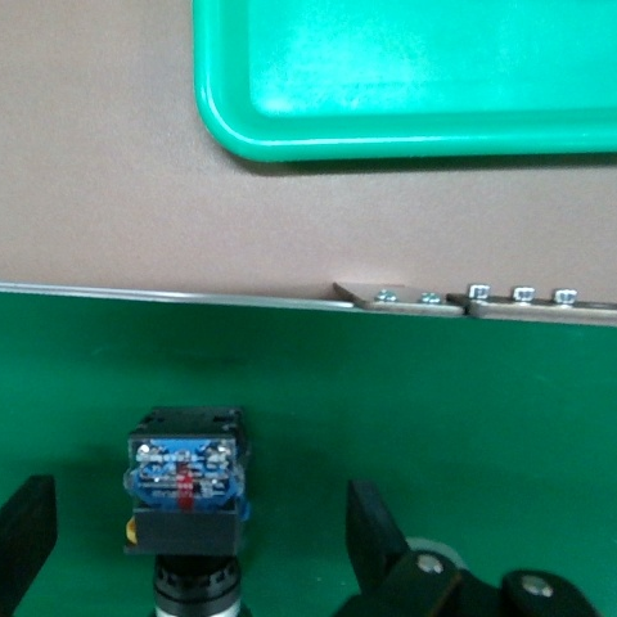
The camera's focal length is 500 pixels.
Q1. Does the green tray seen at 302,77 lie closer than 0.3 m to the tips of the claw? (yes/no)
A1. Yes

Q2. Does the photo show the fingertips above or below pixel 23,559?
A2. Above

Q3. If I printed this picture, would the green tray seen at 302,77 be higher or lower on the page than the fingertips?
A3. Higher

